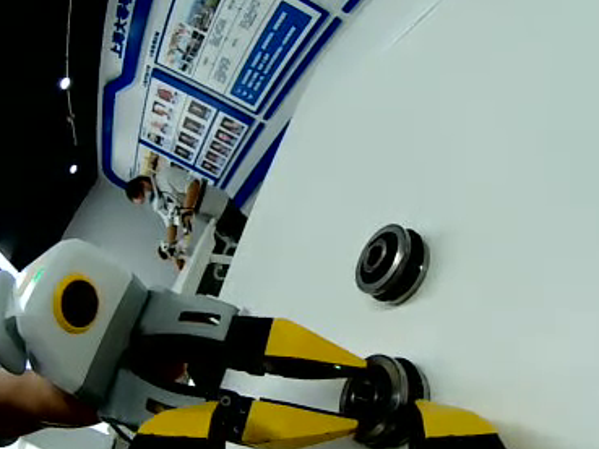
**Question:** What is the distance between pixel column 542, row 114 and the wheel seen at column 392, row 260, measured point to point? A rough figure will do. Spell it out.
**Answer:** eleven centimetres

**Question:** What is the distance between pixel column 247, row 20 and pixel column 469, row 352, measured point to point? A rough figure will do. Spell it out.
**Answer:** two hundred fifty-eight centimetres

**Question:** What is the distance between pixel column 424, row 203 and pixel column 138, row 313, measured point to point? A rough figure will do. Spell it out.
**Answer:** eighteen centimetres

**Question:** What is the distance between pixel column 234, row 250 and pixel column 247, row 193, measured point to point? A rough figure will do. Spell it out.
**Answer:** one hundred sixty-four centimetres

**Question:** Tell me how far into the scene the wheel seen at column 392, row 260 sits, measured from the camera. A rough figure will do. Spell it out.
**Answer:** seventeen centimetres

